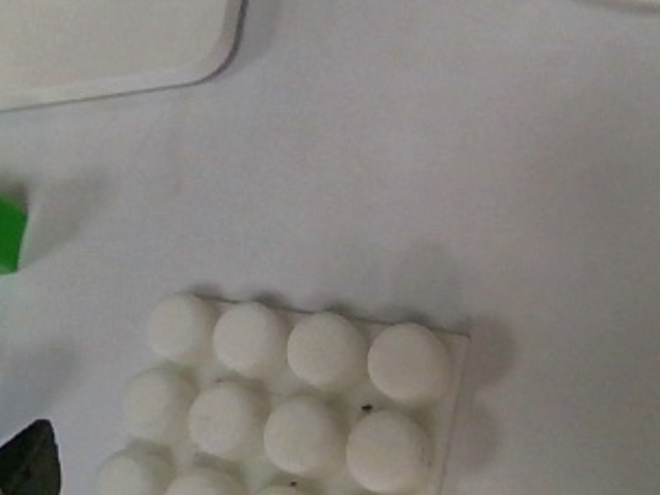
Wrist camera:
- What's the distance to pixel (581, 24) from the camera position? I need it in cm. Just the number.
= 34.6
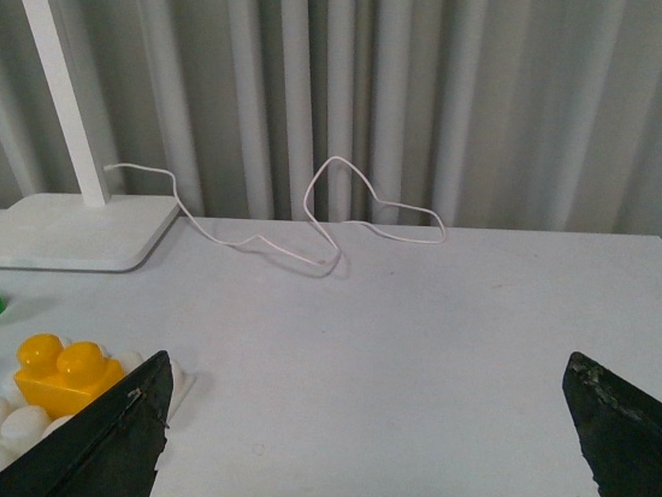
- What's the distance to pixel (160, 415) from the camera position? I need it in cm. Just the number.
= 9.2
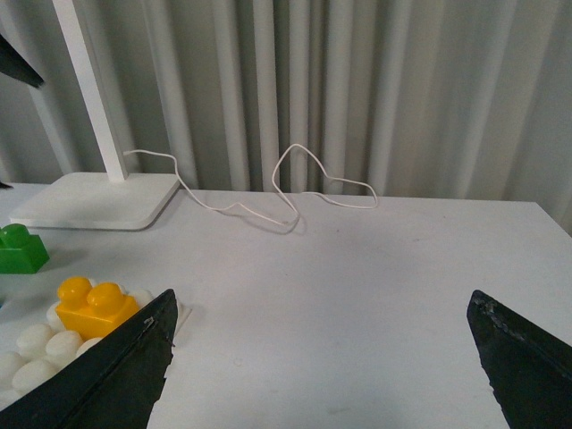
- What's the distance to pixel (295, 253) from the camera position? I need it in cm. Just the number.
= 44.2
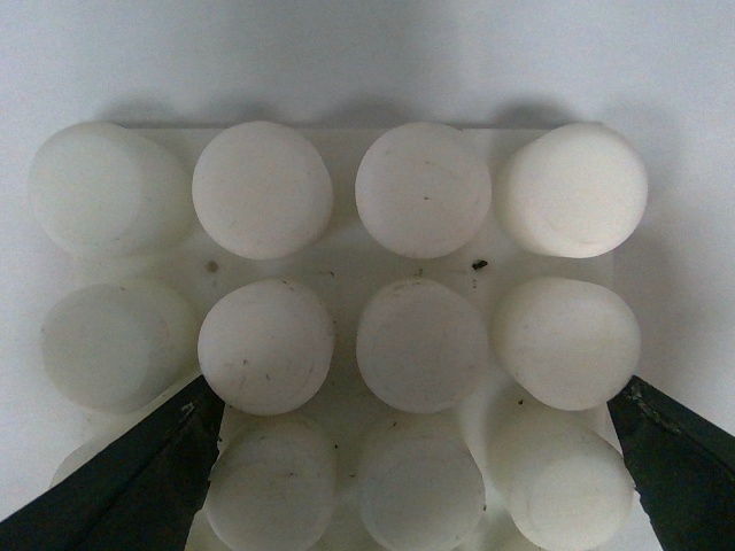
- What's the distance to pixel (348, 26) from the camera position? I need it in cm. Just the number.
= 9.8
